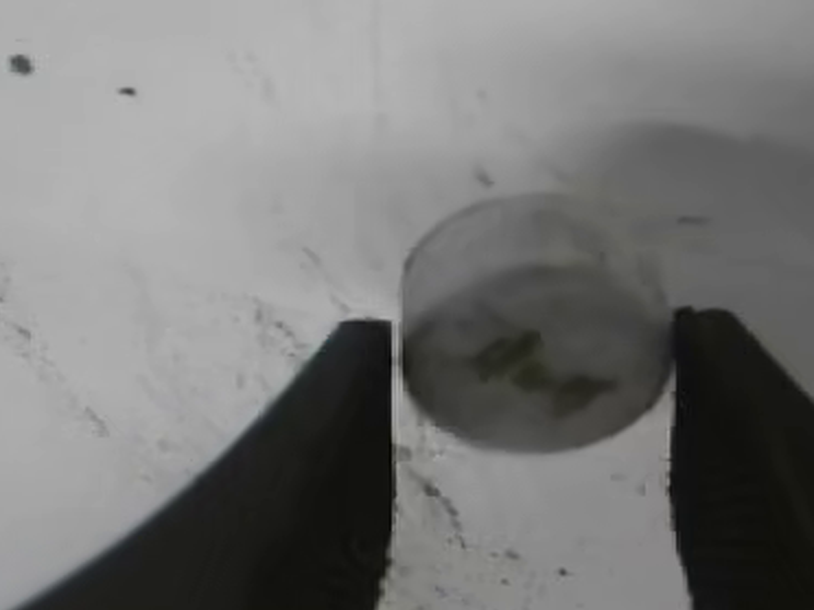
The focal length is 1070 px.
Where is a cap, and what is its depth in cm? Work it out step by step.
Pixel: (539, 326)
Edges: (401, 322), (670, 322)
Apparent size = 670 - 401 = 269 px
Actual size ≈ 2.9 cm
Depth = focal length × actual size / apparent size = 1070 × 2.9 / 269 = 11.5 cm
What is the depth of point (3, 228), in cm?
14.7
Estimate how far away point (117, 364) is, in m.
0.158
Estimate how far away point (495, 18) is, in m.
0.123
